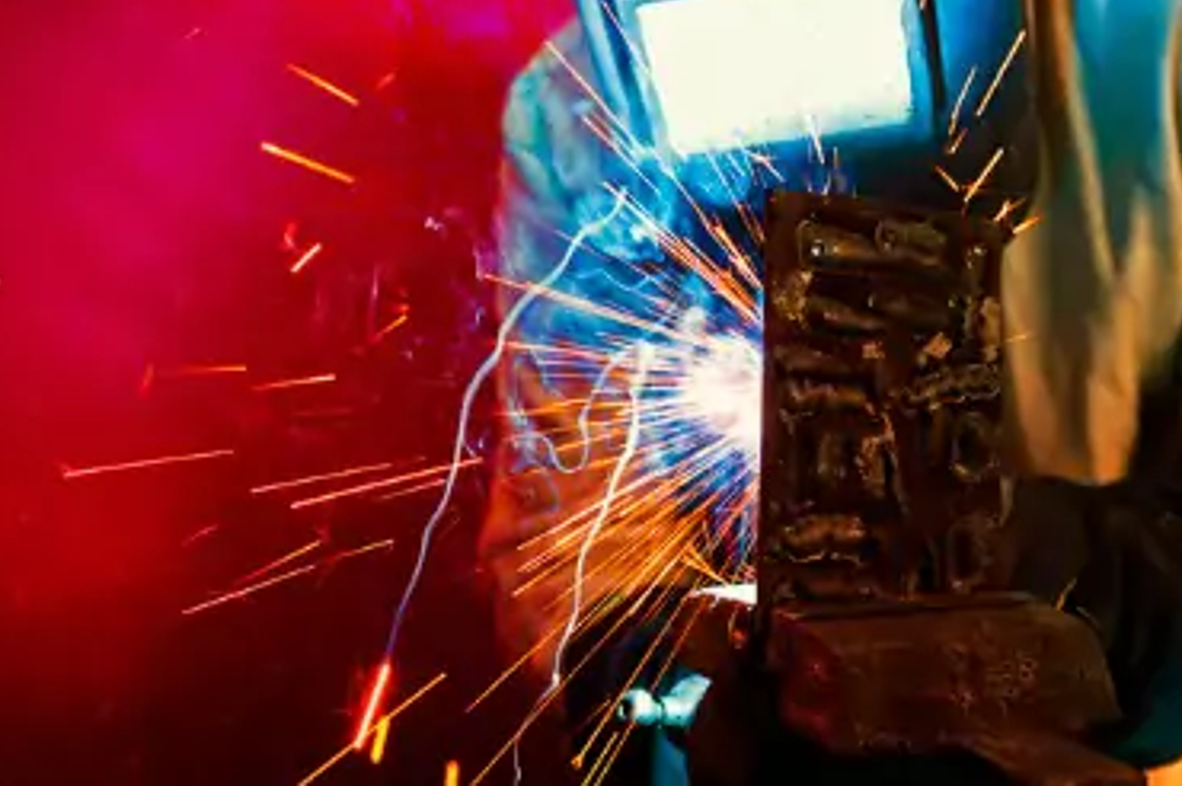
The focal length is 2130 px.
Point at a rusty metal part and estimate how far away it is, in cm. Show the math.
Location: (880, 400)
Edge pixels: (873, 202), (883, 595)
Span in the image = sqrt((883 - 873)**2 + (595 - 202)**2) = 393 px
Real span ~ 15.0 cm
Distance from the camera = focal length * real span / span in the image = 2130 * 15.0 / 393 = 81.3 cm
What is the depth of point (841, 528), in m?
0.803
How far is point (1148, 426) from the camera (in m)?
0.916
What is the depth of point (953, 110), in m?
0.946
